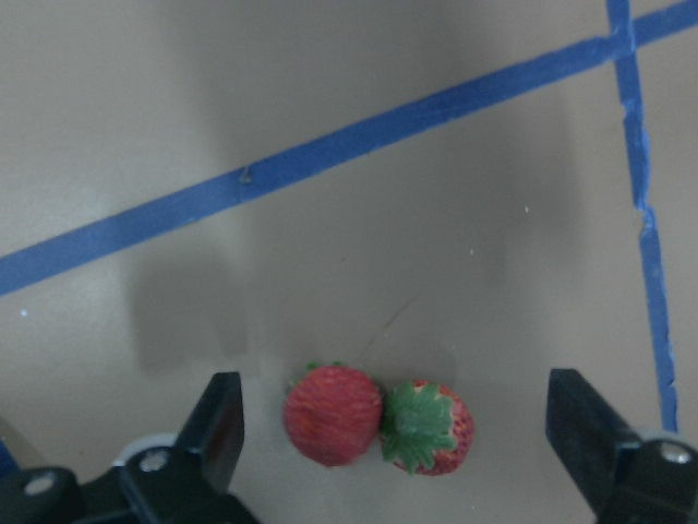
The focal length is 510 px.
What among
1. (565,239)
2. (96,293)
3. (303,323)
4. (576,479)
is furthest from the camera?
(565,239)

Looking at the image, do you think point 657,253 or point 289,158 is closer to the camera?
point 289,158

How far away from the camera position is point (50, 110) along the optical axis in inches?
5.31

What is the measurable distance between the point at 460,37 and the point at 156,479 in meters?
0.148

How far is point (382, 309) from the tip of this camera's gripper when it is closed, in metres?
0.029

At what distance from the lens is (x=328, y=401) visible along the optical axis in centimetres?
16.2

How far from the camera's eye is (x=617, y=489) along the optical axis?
0.084 metres

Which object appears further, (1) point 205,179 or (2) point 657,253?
(2) point 657,253

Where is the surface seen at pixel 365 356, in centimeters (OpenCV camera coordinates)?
(0.3, 3.4, 18.0)

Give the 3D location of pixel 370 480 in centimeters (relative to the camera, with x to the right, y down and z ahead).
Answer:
(0.5, 8.4, 19.4)

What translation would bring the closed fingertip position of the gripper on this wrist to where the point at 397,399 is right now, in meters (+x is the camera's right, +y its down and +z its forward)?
(0.002, 0.010, 0.019)

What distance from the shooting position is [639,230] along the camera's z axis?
0.665ft

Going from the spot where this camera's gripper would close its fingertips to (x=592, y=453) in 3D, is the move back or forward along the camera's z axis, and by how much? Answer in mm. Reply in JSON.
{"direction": "back", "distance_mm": 43}

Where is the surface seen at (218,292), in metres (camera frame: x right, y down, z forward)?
(-0.044, 0.010, 0.160)

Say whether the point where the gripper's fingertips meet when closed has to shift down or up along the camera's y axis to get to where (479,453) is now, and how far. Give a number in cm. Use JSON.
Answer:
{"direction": "down", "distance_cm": 4.0}

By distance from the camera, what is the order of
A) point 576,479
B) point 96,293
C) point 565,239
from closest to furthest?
point 576,479, point 96,293, point 565,239

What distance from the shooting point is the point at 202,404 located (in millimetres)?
124

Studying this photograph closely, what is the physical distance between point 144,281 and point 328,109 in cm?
7.6

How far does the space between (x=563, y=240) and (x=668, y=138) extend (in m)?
0.058

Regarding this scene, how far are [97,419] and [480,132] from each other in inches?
6.08

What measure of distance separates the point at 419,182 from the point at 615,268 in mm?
94

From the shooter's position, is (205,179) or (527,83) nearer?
(205,179)

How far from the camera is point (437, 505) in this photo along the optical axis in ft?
0.679

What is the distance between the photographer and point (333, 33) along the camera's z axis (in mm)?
151

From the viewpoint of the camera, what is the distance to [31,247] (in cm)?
14.1

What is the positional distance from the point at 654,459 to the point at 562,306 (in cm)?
10.7

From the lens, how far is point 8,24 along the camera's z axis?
128 millimetres
